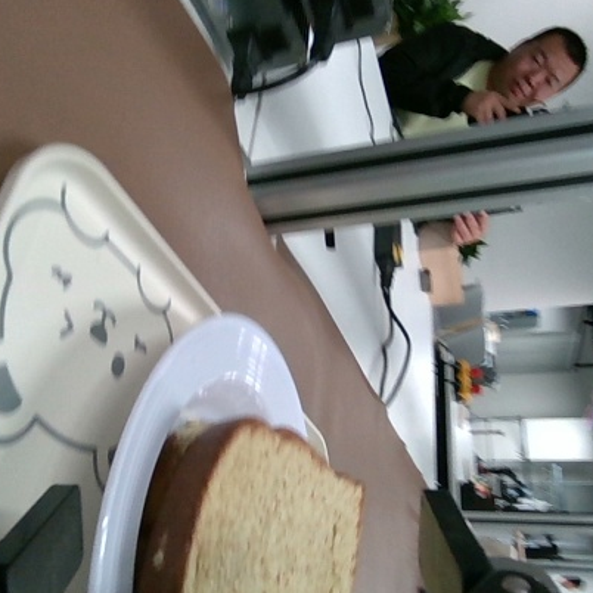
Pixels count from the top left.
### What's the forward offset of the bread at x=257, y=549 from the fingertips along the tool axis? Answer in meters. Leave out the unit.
0.05

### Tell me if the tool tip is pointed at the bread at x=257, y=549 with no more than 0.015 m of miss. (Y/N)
N

